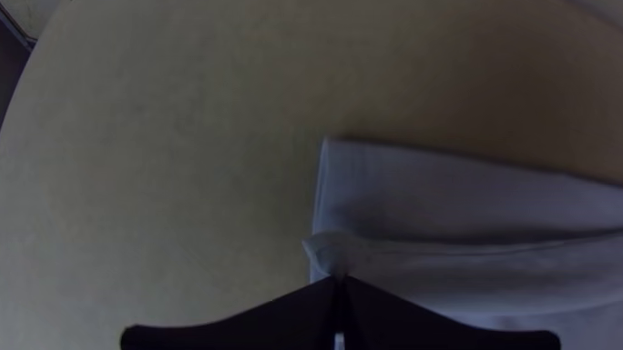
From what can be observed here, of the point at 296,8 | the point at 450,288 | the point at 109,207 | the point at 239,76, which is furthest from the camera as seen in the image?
the point at 296,8

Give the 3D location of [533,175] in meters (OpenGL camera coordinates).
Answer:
(0.138, 0.003, -0.162)

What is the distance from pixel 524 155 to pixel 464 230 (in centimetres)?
7.8

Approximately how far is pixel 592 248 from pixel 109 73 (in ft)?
1.212

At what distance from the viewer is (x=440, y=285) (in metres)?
0.141

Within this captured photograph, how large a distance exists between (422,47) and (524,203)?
0.126 meters

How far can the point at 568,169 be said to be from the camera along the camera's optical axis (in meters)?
0.172

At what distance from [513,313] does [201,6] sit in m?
0.303

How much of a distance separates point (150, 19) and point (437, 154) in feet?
0.791

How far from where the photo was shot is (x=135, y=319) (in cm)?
14.2

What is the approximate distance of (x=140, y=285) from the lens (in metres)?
0.149

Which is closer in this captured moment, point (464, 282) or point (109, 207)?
point (464, 282)

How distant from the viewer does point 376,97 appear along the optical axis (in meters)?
0.185

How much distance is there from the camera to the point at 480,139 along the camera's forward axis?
0.177 m

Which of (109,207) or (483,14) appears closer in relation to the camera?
(109,207)

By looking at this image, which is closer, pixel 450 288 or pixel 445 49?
pixel 450 288

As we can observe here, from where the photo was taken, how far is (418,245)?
149 millimetres

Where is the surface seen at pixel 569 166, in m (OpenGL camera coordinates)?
(0.186, 0.011, -0.173)

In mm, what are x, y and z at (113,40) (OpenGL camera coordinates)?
(-168, 116, -208)

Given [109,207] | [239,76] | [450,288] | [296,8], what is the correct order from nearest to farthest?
[450,288] → [109,207] → [239,76] → [296,8]

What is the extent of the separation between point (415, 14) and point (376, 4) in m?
0.031

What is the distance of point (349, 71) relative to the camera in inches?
7.53

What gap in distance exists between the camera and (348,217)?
0.510ft
